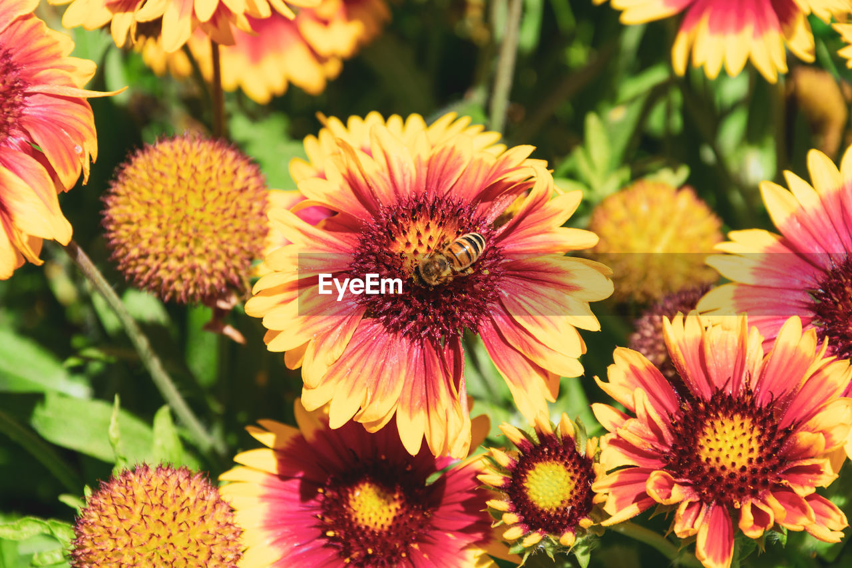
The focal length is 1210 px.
Q: I want to know how far the dark maroon flower center near column 404, row 258 is from the camera. (Unit: m) Just the number.
A: 0.222
Q: Let me know the depth of the pollen-covered disc florets near column 156, row 522. (Unit: m) Just the number.
A: 0.208
Q: What distance separates the yellow and red flower near column 422, row 315 from the camera? (Unit: m) Just the number.
A: 0.221
